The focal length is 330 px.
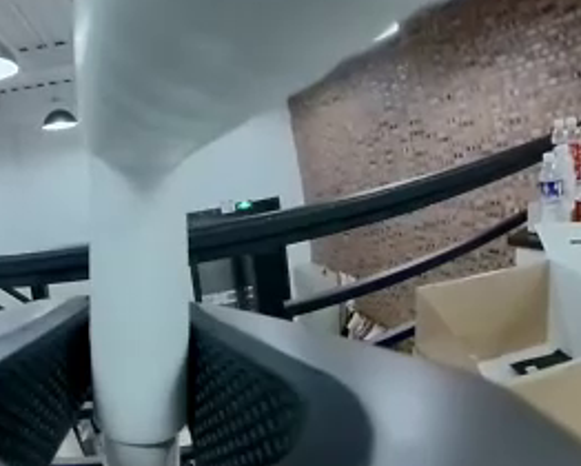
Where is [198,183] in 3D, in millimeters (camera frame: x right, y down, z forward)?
(-1604, -865, 5919)

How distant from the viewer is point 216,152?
5.964 metres

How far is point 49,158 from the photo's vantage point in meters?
4.589

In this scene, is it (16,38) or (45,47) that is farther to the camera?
(45,47)

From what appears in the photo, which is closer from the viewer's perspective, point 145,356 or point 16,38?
point 145,356

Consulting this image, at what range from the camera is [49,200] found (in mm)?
4717

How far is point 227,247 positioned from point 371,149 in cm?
459.7

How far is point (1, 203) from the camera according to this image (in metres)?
4.319

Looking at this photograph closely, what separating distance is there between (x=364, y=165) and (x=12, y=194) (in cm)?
580.7

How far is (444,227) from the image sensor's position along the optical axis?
4215 mm

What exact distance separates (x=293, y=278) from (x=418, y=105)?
4163 millimetres

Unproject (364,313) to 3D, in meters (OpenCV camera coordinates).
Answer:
(1.188, 1.271, 5.834)

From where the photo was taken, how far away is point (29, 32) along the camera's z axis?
98.93 inches

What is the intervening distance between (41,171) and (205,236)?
18.269 feet

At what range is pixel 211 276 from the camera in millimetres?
6586

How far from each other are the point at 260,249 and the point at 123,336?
72.0 cm

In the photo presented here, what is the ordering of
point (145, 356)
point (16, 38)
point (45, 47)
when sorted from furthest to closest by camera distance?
point (45, 47), point (16, 38), point (145, 356)

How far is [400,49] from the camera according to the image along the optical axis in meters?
3.950

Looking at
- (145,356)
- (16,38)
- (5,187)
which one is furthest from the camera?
(5,187)

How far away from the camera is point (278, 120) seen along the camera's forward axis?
6457 millimetres

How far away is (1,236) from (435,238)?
21.300 feet

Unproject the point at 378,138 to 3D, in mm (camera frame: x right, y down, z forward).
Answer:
(1249, -1231, 4816)

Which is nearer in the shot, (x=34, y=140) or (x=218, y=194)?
(x=34, y=140)
